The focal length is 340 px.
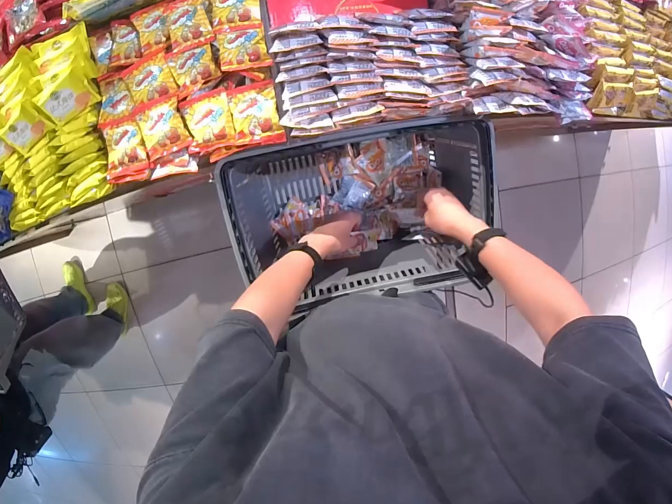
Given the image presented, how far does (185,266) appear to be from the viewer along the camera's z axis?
55.03 inches

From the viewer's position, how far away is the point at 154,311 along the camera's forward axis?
138.4cm

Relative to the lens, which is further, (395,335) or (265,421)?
(395,335)

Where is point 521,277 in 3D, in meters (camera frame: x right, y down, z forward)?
(0.244, 0.033, 0.395)

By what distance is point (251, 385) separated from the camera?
29.9cm

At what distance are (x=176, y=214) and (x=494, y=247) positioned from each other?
4.028ft

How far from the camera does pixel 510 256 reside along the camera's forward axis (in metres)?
0.420

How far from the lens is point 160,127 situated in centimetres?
43.5

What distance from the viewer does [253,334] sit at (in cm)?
36.9

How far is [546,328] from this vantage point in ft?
1.183

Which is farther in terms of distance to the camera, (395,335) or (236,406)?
(395,335)

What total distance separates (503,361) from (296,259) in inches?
13.01

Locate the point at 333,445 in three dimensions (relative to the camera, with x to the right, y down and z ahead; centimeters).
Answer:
(-0.3, 14.1, 21.8)

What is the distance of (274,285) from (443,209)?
0.317 m

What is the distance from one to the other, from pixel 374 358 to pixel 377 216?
477 mm

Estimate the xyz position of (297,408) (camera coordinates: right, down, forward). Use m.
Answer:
(-0.034, 0.135, 0.268)

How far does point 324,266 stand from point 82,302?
1246mm

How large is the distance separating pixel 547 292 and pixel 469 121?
0.322 metres

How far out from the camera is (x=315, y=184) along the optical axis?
0.780 metres

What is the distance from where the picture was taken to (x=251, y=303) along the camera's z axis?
1.340ft
